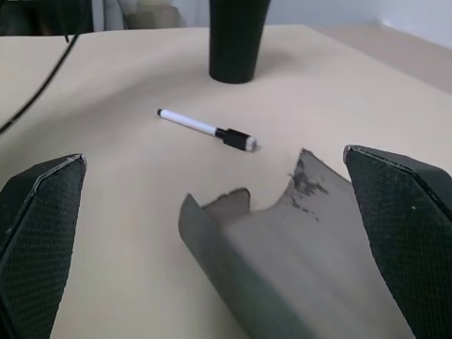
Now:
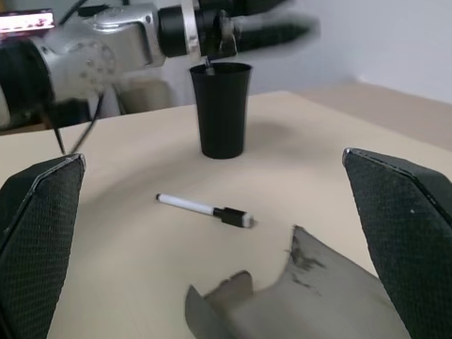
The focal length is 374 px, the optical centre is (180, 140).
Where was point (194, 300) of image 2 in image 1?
[191, 209]
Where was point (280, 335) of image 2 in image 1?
[273, 253]
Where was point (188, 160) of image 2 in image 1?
[194, 79]
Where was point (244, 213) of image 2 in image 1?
[248, 136]
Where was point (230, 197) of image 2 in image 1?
[235, 120]
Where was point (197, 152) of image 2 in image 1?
[205, 73]
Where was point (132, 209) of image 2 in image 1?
[131, 121]
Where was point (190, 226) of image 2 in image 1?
[190, 143]
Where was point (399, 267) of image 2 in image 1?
on the gripper
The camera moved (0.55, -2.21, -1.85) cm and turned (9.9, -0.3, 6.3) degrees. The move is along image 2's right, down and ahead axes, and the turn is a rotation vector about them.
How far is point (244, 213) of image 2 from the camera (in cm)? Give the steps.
In image 1: (248, 136)
Lens distortion: small
With the camera's turn undone = (248, 136) rotated by (-9.9, 0.3, -6.3) degrees = (254, 193)
Shift in y = 193 - 213 = -20 px
Pixels from centre = 193 - 140 = 53 px
Depth = (focal length · move down - pixels from centre · move ahead) / shift = (374 · (-2.21) - 53 · (-1.85)) / (-20) = (-826.54 - (-98.05)) / (-20) = -728.49 / (-20) = 36.4 cm
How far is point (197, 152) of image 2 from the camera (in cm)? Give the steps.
In image 1: (205, 73)
Lens distortion: small
With the camera's turn undone = (205, 73) rotated by (-9.9, 0.3, -6.3) degrees = (203, 136)
Shift in y = 136 - 152 = -16 px
Pixels from centre = 136 - 140 = -4 px
Depth = (focal length · move down - pixels from centre · move ahead) / shift = (374 · (-2.21) - (-4) · (-1.85)) / (-16) = (-826.54 - 7.4) / (-16) = -833.94 / (-16) = 52.1 cm
